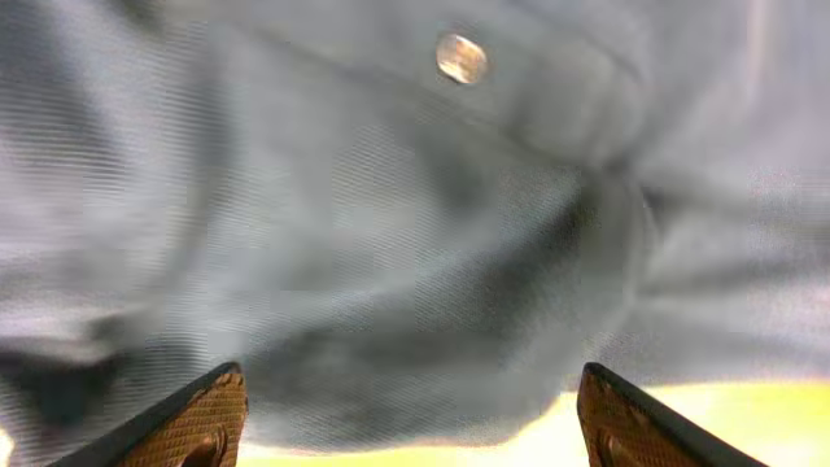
[INFO] finger alignment to the dark garment seen at [350, 222] (inches; positive means right and down): (-0.8, -0.6)
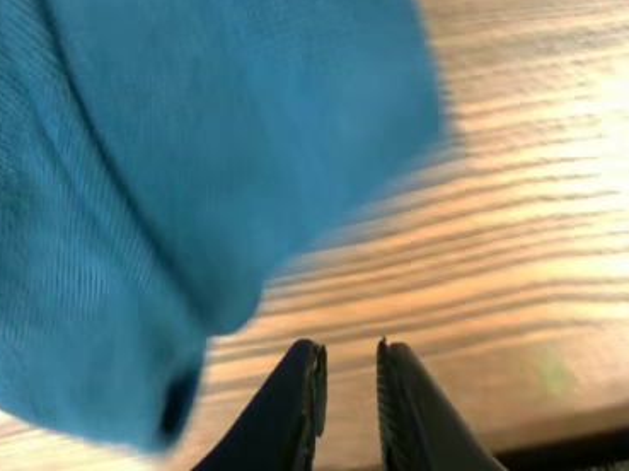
[INFO] finger alignment to the dark garment seen at [123, 86] (inches; use signs: + is right and down): (-2.9, -0.8)
